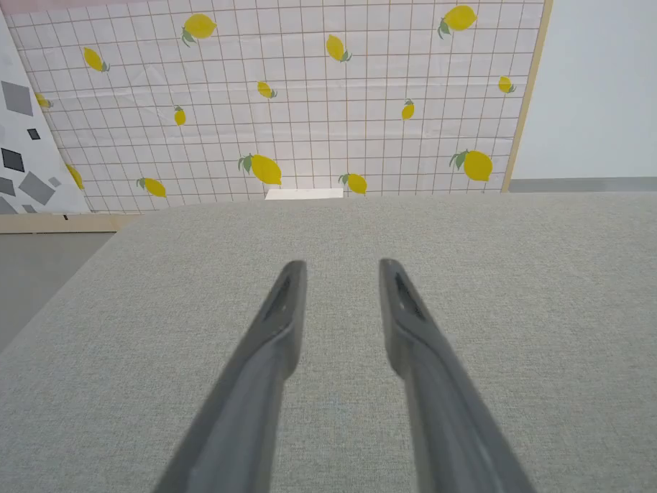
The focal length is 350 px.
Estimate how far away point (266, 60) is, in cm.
81.4
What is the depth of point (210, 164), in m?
0.965
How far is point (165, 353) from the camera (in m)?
0.277
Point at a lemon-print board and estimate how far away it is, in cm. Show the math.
Pixel: (216, 99)
Edge pixels: (39, 106), (522, 106)
Size in pixels = 522 − 39 = 483 px
Physical size ≈ 123.0 cm
Depth = focal length × physical size / size in pixels = 350 × 123.0 / 483 = 89.1 cm
